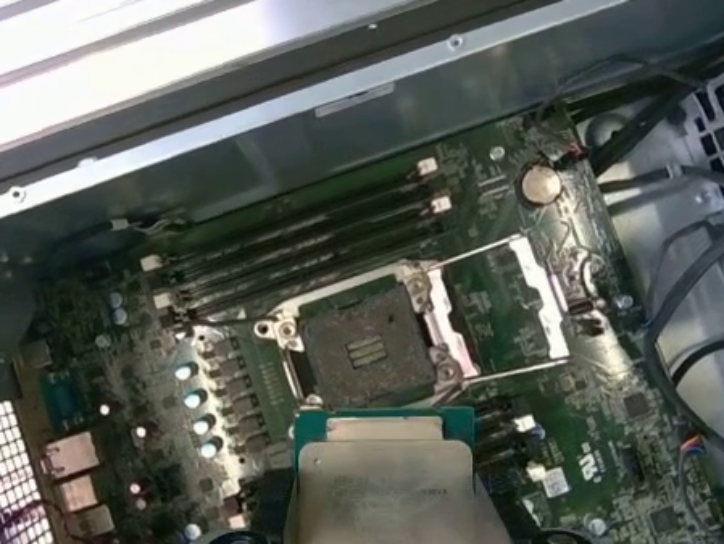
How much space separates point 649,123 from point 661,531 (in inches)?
8.33

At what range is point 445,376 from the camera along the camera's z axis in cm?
32.4

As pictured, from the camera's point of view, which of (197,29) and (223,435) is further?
(197,29)

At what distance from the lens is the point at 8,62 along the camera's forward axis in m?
0.36

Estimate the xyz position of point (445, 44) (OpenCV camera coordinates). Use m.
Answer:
(0.025, -0.068, 0.189)

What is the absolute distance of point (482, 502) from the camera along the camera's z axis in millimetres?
146

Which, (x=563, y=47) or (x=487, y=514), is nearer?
(x=487, y=514)

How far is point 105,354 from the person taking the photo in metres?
0.33

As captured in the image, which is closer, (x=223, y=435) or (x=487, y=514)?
(x=487, y=514)

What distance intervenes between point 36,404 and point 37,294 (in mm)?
59

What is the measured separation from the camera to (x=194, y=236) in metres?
0.33

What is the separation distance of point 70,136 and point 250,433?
188mm

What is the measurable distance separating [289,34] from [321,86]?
0.645 ft

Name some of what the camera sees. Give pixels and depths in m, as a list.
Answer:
- cpu (381, 525): 0.156 m

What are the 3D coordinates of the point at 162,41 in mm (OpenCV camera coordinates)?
(-116, -134, 365)

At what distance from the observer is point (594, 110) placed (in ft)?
1.16

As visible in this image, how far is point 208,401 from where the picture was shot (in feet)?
1.08

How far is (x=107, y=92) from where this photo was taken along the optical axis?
1.191ft
